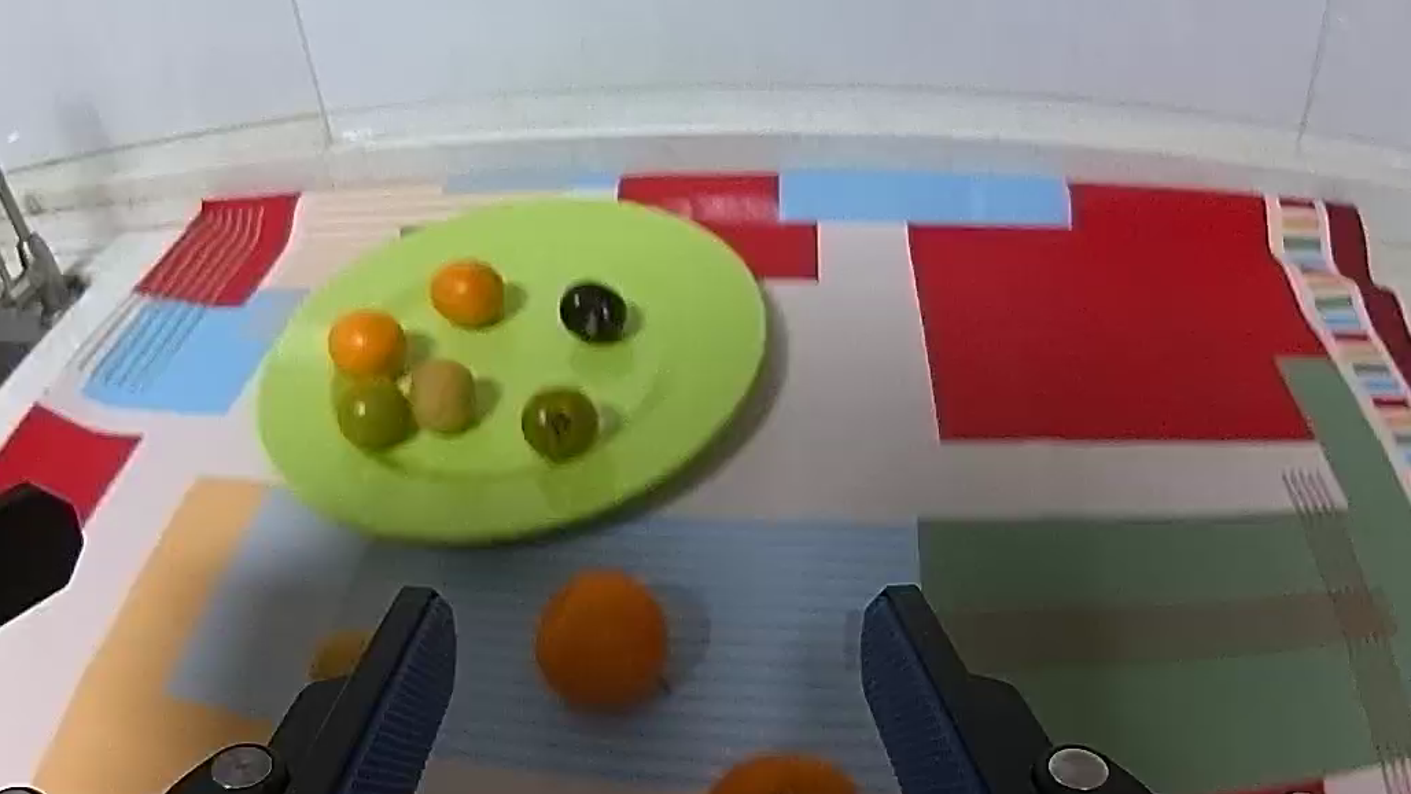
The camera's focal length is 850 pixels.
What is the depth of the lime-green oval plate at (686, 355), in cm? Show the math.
Actual size ~ 21.5 cm
Opposite edges: (261, 433), (763, 307)
Apparent size = sqrt((763 - 261)**2 + (433 - 307)**2) = 518 px
Distance = focal length * actual size / apparent size = 850 * 21.5 / 518 = 35.3 cm
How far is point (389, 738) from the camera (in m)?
0.090
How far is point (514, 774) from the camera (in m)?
0.224
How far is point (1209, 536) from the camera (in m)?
0.255
